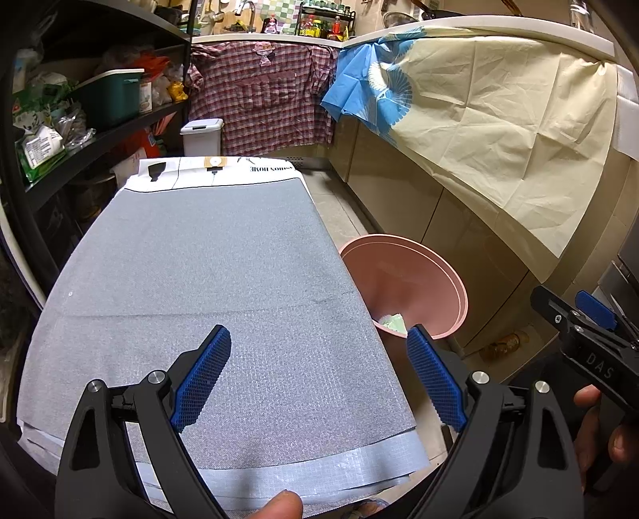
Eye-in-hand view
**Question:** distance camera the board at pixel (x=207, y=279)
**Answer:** It's roughly 29.0 cm from the lens.

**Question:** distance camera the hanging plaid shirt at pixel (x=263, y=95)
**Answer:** It's roughly 105.7 cm from the lens.

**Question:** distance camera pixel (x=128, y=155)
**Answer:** It's roughly 61.4 cm from the lens.

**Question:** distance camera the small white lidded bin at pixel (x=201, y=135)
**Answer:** It's roughly 92.7 cm from the lens.

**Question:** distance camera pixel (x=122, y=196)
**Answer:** It's roughly 40.1 cm from the lens.

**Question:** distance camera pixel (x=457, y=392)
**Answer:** It's roughly 6.3 cm from the lens.

